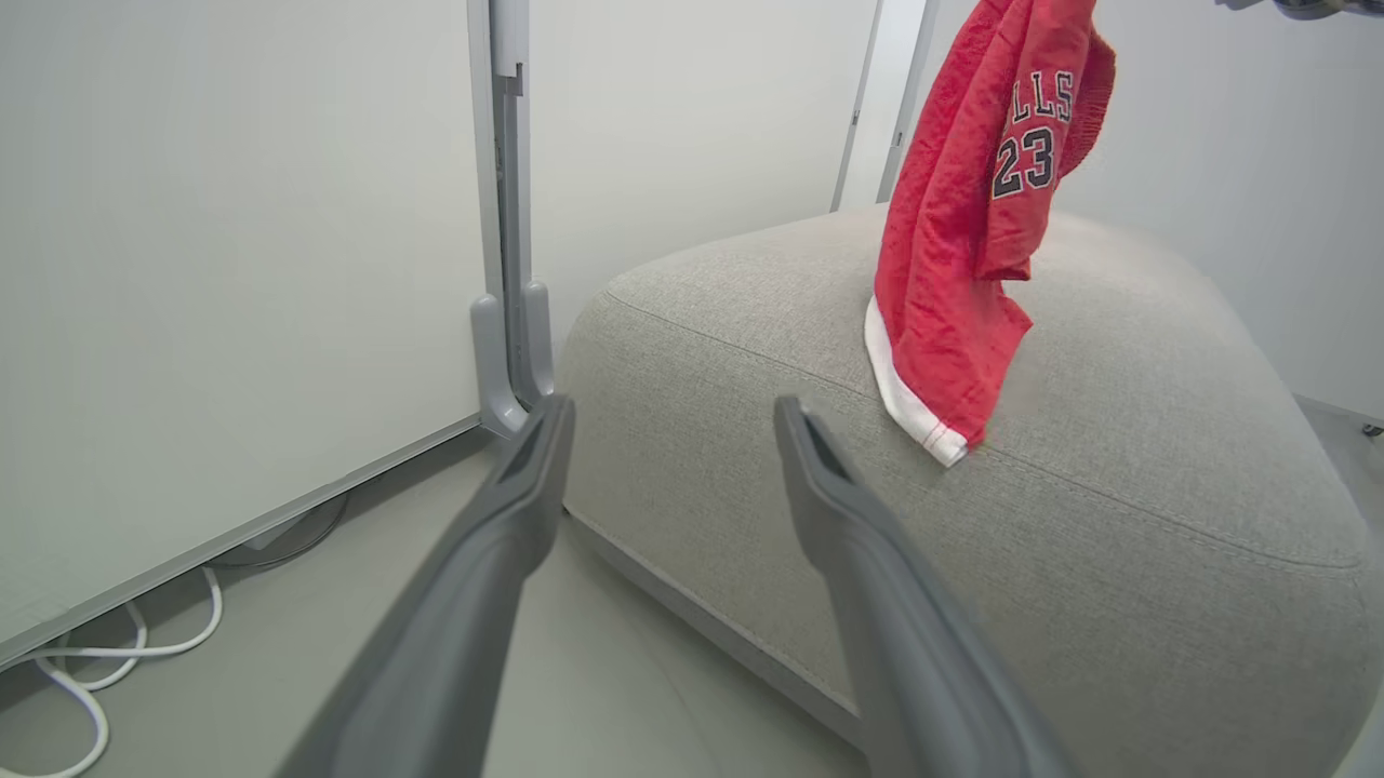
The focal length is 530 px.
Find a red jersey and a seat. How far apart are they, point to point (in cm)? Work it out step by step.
Red jersey: pixel (952, 269), depth ≈ 30.6 cm
Seat: pixel (1082, 518), depth ≈ 25.8 cm
Offset across the image ≈ 14.0 cm
Depth offset = 30.6 − 25.8 = 4.8 cm
Distance = √(offset across the image² + depth offset²) = √(14.0² + 4.8²) = 14.8 cm
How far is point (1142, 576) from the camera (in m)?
0.242
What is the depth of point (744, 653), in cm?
43.8
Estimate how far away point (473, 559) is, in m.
0.069
